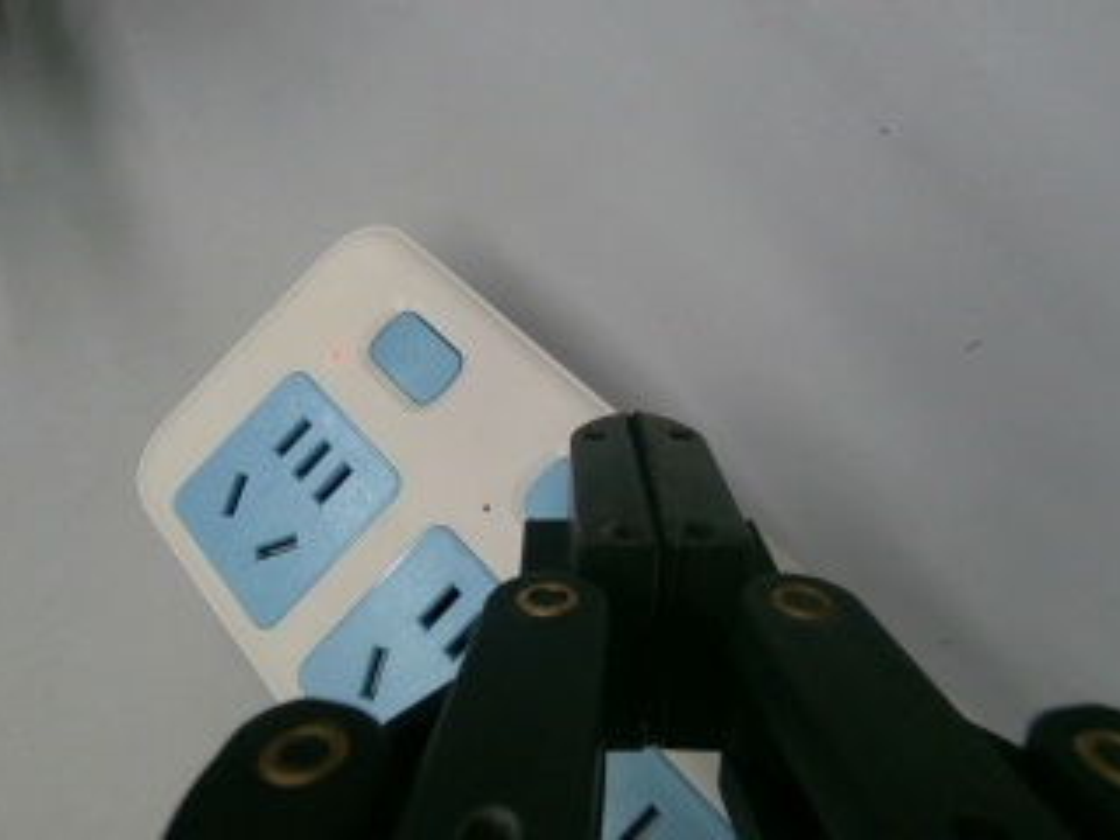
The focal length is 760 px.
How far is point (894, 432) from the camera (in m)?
0.13
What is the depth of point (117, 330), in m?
0.20
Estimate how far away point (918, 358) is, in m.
0.14
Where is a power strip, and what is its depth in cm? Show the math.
Pixel: (355, 463)
Edges: (235, 636), (502, 317)
Apparent size = sqrt((502 - 235)^2 + (636 - 317)^2) = 416 px
Physical size ≈ 7.0 cm
Depth = focal length * physical size / apparent size = 760 * 7.0 / 416 = 12.8 cm
